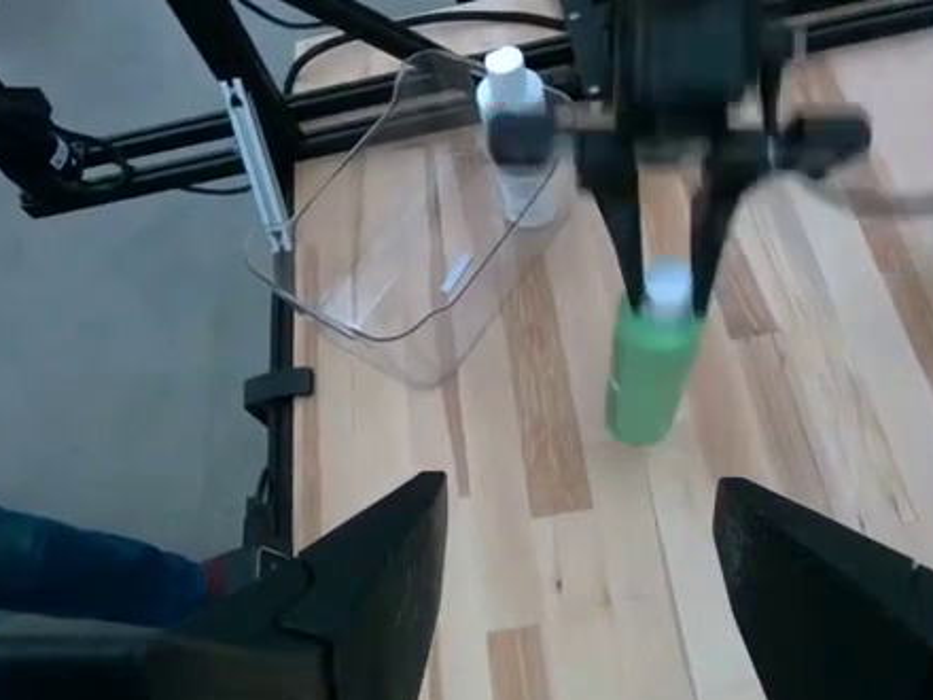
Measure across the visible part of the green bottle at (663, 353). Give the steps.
True span ≈ 4.6 cm
Endpoints: (612, 345), (694, 359)
Span in pixels = √((694 - 612)² + (359 - 345)²) = 83 px
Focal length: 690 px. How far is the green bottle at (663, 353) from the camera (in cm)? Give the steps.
Distance = focal length · true span / span in pixels = 690 · 4.6 / 83 = 38.2 cm
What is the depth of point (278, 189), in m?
0.65
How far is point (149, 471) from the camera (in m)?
1.58
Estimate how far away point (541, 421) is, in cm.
54.5
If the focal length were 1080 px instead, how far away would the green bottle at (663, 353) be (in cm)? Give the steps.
Distance = focal length · true span / span in pixels = 1080 · 4.6 / 83 = 59.9 cm
